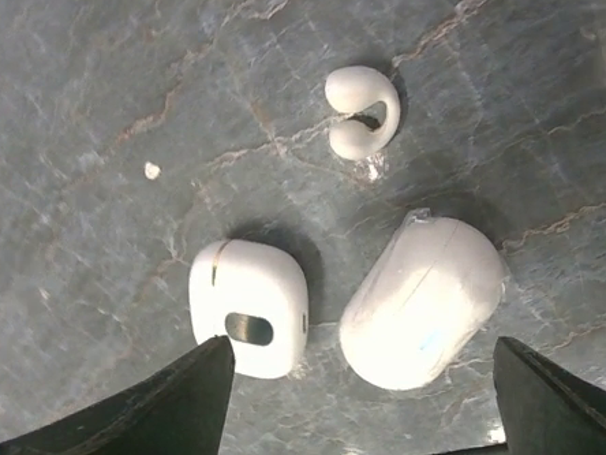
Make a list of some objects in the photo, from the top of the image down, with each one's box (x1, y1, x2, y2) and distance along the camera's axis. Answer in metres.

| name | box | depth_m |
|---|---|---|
| white clip-on earbud | [325, 66, 401, 160] | 0.157 |
| white computer mouse | [338, 212, 505, 391] | 0.160 |
| white computer mouse | [188, 239, 308, 378] | 0.186 |

